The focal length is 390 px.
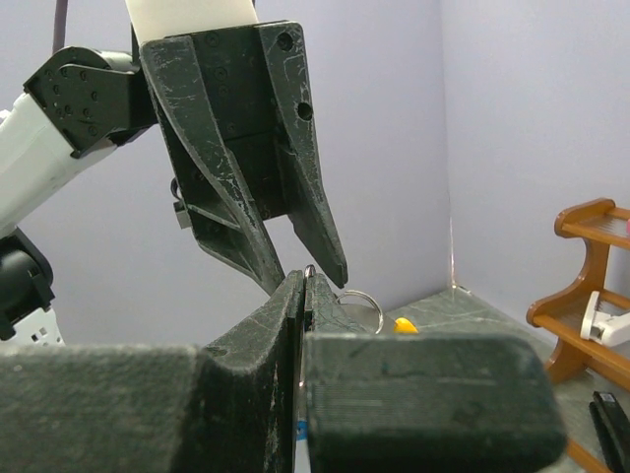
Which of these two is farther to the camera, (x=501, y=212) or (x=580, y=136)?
(x=501, y=212)

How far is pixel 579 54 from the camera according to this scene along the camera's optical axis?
57.0 cm

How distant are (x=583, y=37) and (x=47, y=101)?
2.206ft

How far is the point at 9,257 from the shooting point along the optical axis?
1.209 ft

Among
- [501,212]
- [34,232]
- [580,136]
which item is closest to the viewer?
[580,136]

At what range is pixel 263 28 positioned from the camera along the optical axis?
0.174 m

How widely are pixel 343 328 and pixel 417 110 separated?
2.706ft

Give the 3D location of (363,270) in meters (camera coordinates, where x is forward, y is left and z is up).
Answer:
(0.895, -0.096, -0.085)

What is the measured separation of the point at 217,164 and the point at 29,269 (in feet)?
1.086

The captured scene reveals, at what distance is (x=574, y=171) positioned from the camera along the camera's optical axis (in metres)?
0.619

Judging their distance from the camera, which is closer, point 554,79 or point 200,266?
point 554,79

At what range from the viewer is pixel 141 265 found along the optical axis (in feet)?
2.328

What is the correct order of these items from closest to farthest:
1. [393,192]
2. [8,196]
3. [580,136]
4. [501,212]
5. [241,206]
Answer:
[241,206] → [8,196] → [580,136] → [501,212] → [393,192]

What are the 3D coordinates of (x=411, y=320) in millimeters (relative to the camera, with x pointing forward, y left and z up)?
(864, -200, -194)

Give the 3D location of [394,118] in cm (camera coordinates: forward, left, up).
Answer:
(81.8, -15.2, 24.3)

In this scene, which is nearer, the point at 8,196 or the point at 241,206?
the point at 241,206

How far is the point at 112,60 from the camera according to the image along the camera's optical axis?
0.252 meters

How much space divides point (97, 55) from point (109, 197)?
471mm

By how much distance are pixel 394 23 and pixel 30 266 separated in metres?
0.734

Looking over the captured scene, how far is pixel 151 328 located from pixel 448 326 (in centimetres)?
60.7

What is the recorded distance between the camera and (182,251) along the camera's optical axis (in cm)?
73.0

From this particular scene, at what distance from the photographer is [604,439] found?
0.522 m

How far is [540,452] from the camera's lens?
0.099 ft
